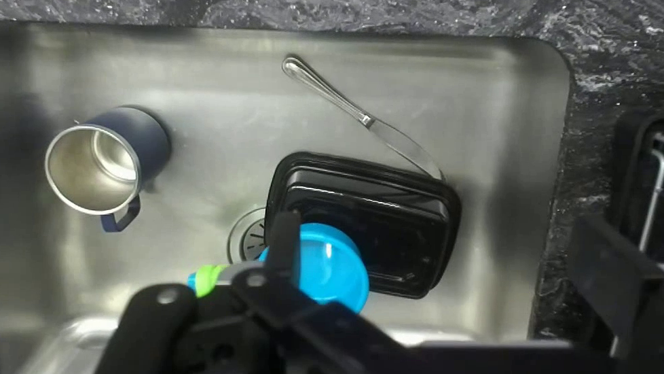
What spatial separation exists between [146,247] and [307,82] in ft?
0.935

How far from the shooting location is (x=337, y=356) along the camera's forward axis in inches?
3.34

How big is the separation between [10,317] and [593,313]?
1.908 feet

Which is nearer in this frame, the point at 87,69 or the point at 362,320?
the point at 362,320

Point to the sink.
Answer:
[216, 98]

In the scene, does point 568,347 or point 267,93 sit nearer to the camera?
point 568,347

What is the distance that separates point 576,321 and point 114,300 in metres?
0.534

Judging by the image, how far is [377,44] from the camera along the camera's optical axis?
0.510m

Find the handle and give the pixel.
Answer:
(132, 213)

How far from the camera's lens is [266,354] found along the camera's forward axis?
0.119 metres

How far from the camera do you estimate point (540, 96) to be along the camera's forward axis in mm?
454

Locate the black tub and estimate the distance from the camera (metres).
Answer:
(379,230), 0.539 metres

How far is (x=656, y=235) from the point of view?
1.117ft

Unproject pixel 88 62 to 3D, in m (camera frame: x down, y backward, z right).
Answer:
(-0.134, -0.537, -0.260)

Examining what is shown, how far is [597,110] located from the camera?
384mm

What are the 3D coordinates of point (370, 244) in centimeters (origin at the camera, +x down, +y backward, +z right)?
(6.2, -54.5, 4.2)

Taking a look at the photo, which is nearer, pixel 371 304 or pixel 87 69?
pixel 87 69

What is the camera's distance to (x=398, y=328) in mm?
630

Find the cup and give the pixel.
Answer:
(149,140)

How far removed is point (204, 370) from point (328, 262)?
410 mm

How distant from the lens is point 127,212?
563mm
